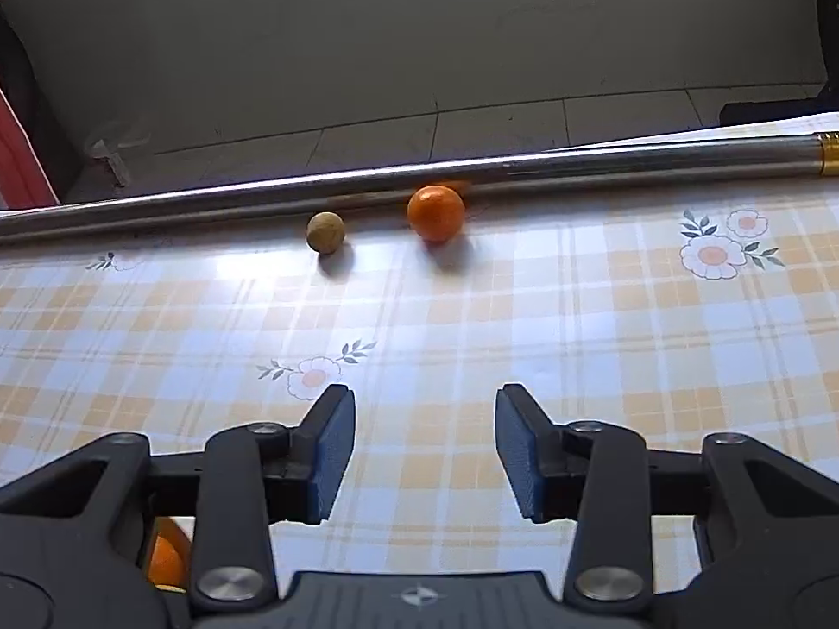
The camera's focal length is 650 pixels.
Query: Would you mind estimating how wide the orange at (435, 213) is? Answer in a sentence.
Result: A grasp on the orange at (435, 213) requires a jaw opening of about 3.6 cm.
Query: Tell me the distance from the camera to the orange at (435, 213). Answer in a sentence.
Result: The scene depth at the orange at (435, 213) is 40.3 cm.
